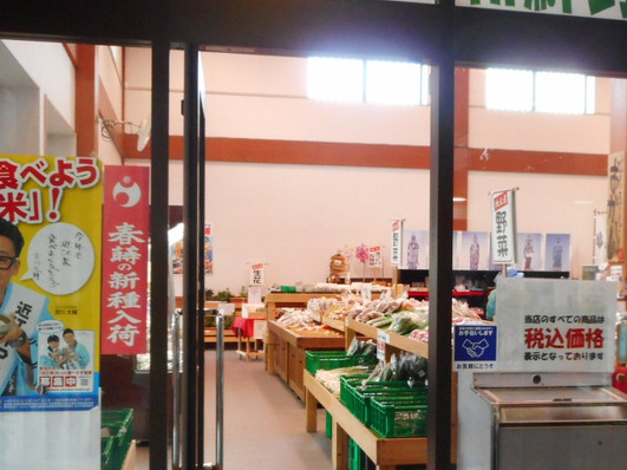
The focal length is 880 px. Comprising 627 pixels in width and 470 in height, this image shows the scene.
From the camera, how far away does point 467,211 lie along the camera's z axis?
306 cm

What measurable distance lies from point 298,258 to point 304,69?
3.40 m

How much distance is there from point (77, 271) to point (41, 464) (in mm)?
586

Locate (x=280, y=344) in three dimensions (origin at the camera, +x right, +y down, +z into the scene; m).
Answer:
(-0.42, 1.43, 11.57)

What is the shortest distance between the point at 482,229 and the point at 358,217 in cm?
1288

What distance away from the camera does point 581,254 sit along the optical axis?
352 cm

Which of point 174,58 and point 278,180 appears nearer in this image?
point 174,58

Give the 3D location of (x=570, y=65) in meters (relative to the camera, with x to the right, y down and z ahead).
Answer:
(0.87, -0.57, 2.94)

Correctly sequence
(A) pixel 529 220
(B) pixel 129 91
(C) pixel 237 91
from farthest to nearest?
(C) pixel 237 91
(B) pixel 129 91
(A) pixel 529 220

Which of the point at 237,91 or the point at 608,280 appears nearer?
the point at 608,280

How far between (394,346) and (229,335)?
9425 millimetres

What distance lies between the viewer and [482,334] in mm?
3499

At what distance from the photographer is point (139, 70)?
8.50 ft

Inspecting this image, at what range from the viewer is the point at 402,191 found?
16.4 meters

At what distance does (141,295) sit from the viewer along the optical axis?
2.76 meters

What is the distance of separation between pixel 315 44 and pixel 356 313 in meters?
4.82

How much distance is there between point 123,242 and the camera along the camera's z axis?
275 centimetres

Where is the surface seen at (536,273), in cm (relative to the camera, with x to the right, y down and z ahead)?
(89, 15, 347)

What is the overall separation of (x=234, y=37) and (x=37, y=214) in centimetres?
79

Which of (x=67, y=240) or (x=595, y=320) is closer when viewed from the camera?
(x=67, y=240)

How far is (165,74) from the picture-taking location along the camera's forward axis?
278cm

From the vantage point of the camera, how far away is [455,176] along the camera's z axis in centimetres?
291

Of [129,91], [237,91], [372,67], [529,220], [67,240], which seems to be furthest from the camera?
[372,67]
